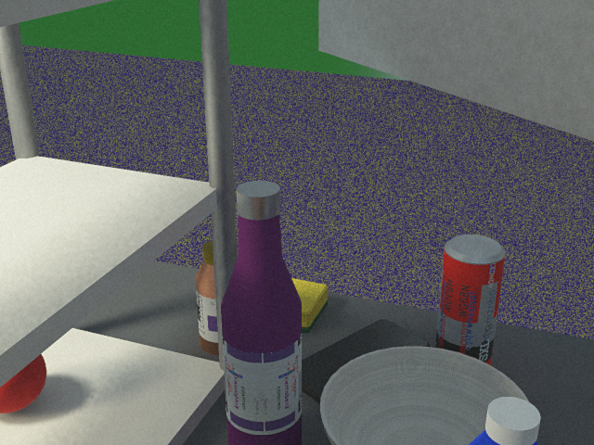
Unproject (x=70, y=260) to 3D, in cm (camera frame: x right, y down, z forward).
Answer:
(-14.8, 2.5, 48.6)

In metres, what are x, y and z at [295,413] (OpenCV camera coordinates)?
(-0.001, 0.149, 0.573)

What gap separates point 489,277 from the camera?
629mm

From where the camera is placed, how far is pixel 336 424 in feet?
1.940

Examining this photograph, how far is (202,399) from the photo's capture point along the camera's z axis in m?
0.638

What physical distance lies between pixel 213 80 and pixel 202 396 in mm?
272

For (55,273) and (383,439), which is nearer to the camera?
(55,273)

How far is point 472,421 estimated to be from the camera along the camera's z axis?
0.615 m

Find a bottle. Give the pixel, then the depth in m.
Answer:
[262,328], 0.523 m

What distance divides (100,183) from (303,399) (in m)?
0.260

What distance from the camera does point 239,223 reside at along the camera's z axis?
51.4 cm

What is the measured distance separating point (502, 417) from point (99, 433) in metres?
0.336

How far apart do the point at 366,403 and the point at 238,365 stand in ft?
0.466

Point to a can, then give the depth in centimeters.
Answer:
(470, 296), 63.6 centimeters

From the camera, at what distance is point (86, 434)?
600 millimetres

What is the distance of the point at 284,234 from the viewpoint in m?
2.855

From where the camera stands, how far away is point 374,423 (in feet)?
2.038

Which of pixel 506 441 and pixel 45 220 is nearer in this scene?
pixel 506 441
